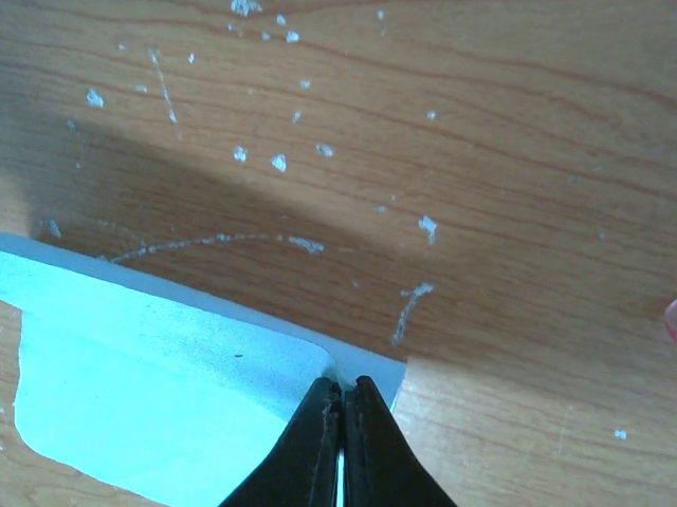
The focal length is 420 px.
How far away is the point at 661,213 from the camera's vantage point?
0.322 ft

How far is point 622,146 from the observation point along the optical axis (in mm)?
98

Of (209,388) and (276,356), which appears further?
(209,388)

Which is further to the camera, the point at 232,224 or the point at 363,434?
the point at 232,224

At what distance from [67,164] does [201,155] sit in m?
0.05

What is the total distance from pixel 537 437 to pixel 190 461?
112 millimetres

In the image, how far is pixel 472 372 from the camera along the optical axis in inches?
4.54

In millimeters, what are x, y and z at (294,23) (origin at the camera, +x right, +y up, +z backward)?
(-12, 61, -111)

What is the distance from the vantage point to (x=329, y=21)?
108 mm

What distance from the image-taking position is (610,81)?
0.10 metres

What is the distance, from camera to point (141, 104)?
4.92 inches

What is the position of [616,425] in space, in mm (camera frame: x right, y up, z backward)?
(74, -46, -109)

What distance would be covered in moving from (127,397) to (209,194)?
0.258ft

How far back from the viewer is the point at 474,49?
0.10 m

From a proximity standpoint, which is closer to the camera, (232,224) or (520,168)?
(520,168)

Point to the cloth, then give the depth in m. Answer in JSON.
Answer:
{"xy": [138, 391], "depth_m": 0.142}

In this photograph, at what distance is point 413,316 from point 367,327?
1.4 cm

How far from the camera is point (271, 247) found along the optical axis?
123 mm
